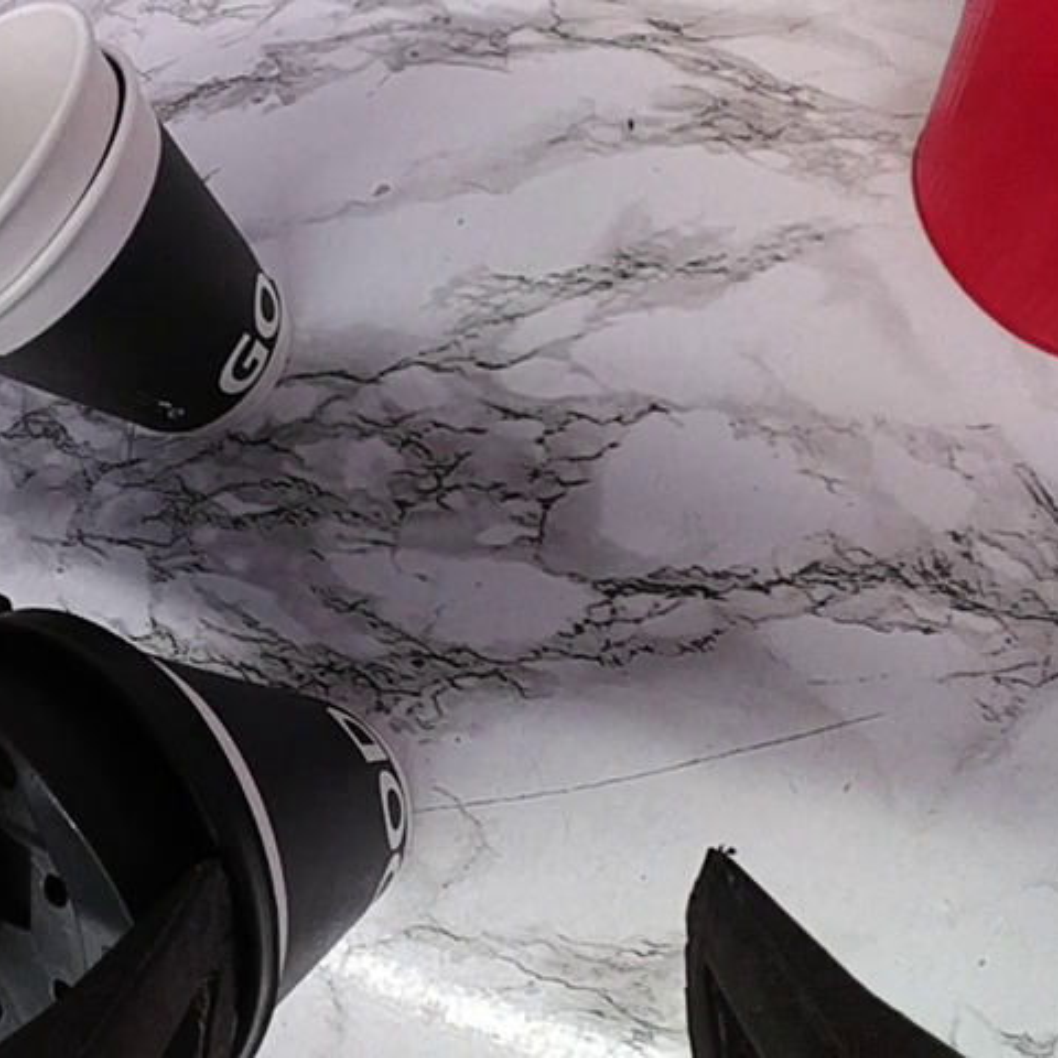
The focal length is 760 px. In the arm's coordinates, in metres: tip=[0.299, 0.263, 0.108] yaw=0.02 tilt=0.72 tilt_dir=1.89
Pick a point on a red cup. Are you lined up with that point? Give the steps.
Red cup: at (1056, 166)
Where the gripper would land, going straight down: (556, 804)
Offset right in the image ≈ 0.135 m
Offset up in the image ≈ 0.133 m
Image right, in the arm's axes = (cos(yaw), sin(yaw)) = (cos(0.02), sin(0.02)) = (1.000, 0.020)
Image up, in the arm's axes = (-sin(yaw), cos(yaw)) = (-0.020, 1.000)
Move = offset right · image right + offset up · image up = 0.135 · (1.000, 0.020) + 0.133 · (-0.020, 1.000) = (0.132, 0.136) m
New position = tip + move = (0.299, 0.263) + (0.132, 0.136) = (0.431, 0.399) m
Length of the move = √(0.132² + 0.136²) = 0.190 m
Lined up (within 0.02 m)? 0.190 ≥ 0.02, so no
